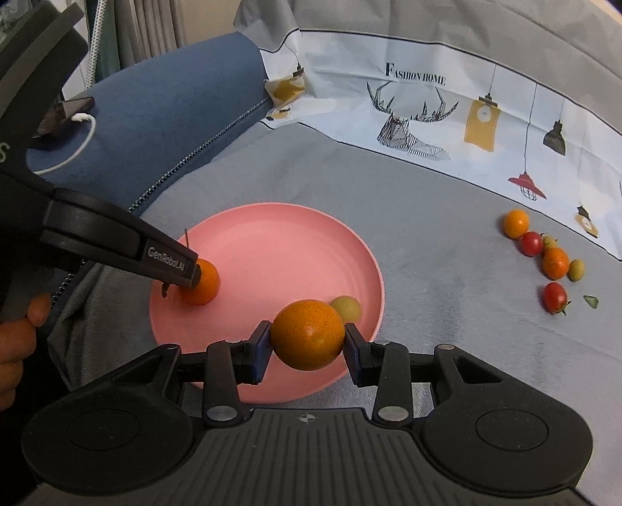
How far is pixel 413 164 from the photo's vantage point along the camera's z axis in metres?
0.408

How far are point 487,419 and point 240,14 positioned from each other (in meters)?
0.751

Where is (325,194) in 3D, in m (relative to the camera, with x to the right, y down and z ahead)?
(0.022, -0.083, 0.354)

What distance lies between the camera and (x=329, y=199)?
1.139 feet

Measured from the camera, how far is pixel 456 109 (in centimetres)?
43.9

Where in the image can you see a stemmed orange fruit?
(205, 284)

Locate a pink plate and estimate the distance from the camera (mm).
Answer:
(272, 238), 289 mm

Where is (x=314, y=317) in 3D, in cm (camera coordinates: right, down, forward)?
(0.3, 2.4, 12.5)

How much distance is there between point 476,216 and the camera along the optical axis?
334 millimetres

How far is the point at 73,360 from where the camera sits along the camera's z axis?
18.8 cm

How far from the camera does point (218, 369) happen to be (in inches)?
3.04

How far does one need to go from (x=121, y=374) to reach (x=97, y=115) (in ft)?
0.971

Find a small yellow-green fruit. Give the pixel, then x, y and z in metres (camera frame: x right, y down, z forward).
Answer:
(349, 306), at (0.032, 0.036, 0.226)

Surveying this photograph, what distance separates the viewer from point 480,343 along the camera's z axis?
0.224m

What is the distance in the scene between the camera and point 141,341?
8.65 inches

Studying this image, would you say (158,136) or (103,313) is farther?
(158,136)

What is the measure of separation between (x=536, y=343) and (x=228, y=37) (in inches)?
27.09

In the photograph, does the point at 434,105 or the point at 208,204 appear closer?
the point at 208,204

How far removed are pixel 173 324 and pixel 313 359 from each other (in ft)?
0.510

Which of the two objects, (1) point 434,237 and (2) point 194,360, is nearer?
(2) point 194,360
